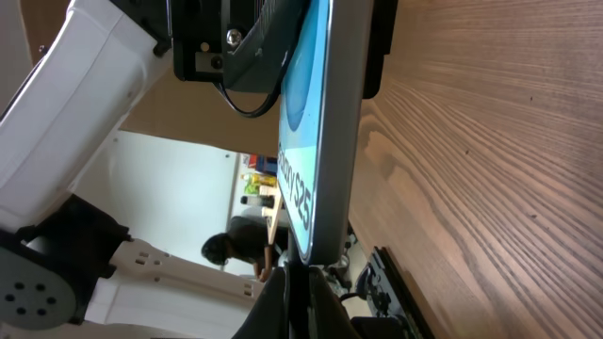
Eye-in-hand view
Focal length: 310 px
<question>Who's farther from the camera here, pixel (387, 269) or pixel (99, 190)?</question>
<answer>pixel (99, 190)</answer>
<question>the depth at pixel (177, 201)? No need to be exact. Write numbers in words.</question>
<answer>two hundred eighty-five centimetres</answer>
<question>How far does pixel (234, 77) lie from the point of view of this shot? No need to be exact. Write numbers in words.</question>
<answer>eleven centimetres</answer>
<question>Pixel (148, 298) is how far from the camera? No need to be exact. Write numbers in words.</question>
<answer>twenty-six centimetres</answer>
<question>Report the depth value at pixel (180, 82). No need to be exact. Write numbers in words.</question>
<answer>seventy-seven centimetres</answer>
